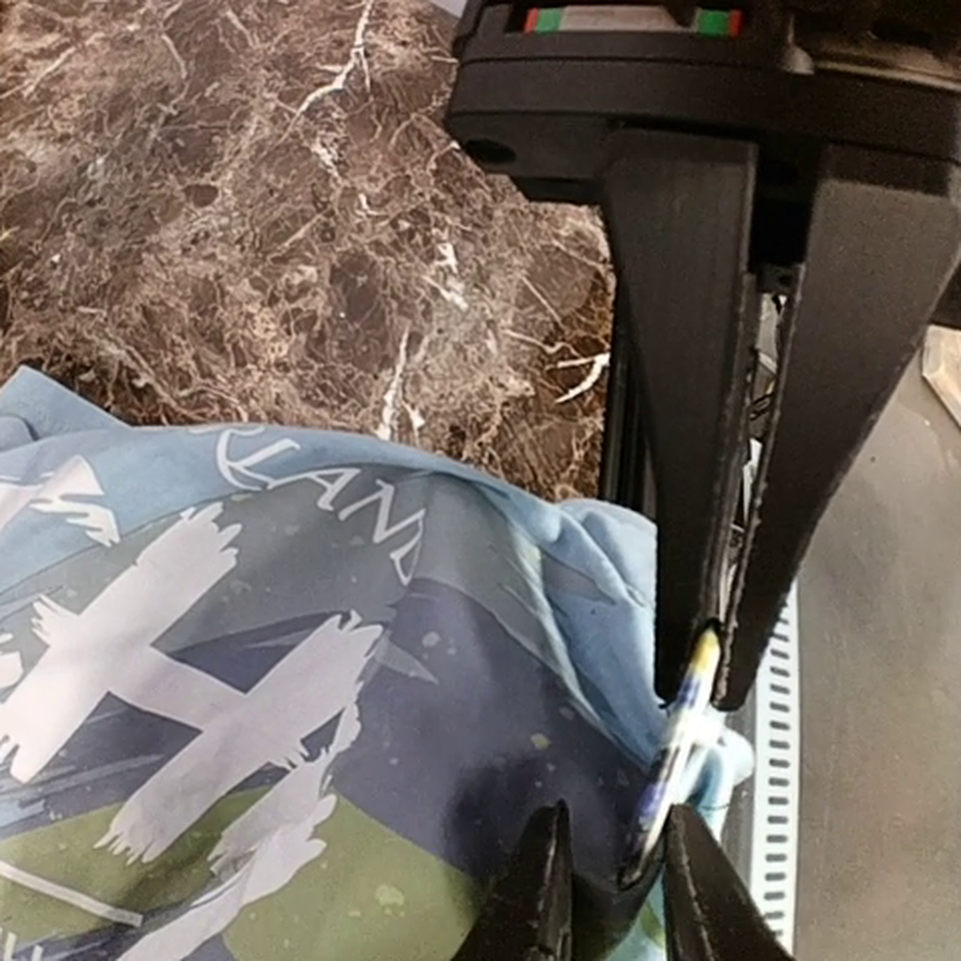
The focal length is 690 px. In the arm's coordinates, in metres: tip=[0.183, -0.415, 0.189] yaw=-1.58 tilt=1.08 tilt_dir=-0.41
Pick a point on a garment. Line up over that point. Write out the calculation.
Garment: pixel (282, 674)
Going straight down, the gripper lands at: (601, 840)
Offset right in the picture ≈ -0.033 m
Offset up in the picture ≈ 0.036 m
Picture right, in the arm's axes = (cos(yaw), sin(yaw)) = (cos(-1.58), sin(-1.58)) = (-0.009, -1.000)
Picture up, in the arm's axes = (-sin(yaw), cos(yaw)) = (1.000, -0.009)
Move = offset right × picture right + offset up × picture up = -0.033 × (-0.009, -1.000) + 0.036 × (1.000, -0.009) = (0.036, 0.033) m
Goal = tip + move = (0.183, -0.415) + (0.036, 0.033) = (0.219, -0.382) m
Distance to move = √(0.036² + 0.033²) = 0.049 m
Already lined up (within 0.02 m)? 0.049 ≥ 0.02, so no
